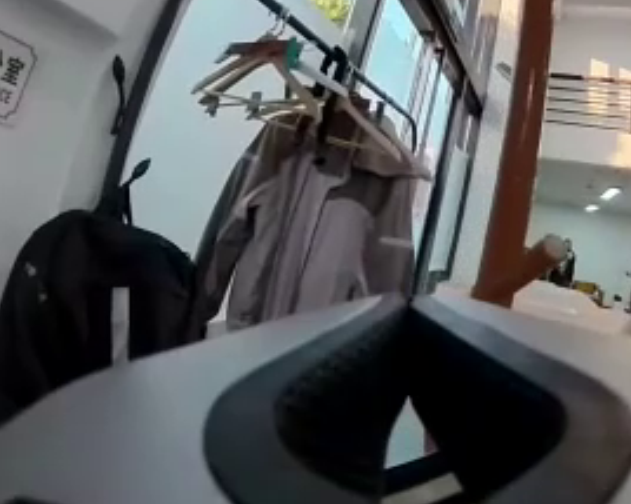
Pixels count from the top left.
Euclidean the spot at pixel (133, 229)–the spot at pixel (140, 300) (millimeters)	105
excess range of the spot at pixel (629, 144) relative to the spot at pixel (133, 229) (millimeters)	2813
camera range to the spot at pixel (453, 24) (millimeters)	2051
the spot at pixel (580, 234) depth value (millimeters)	4952
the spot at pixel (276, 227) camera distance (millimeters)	983
